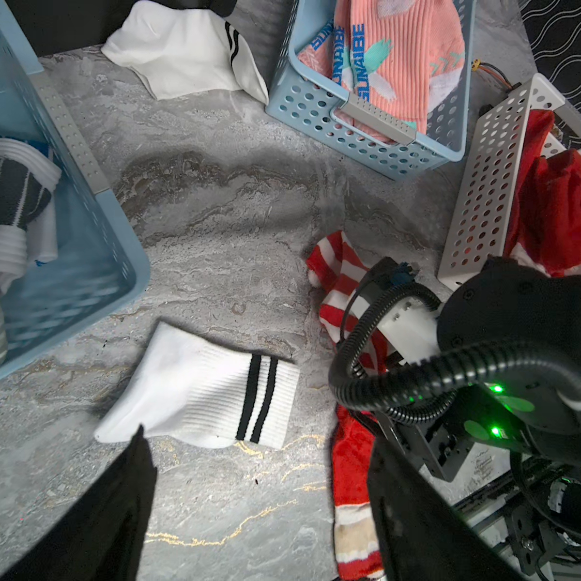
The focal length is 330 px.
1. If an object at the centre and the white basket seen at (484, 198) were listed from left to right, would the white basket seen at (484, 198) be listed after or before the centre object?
after
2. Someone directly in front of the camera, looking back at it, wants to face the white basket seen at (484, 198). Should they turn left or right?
left
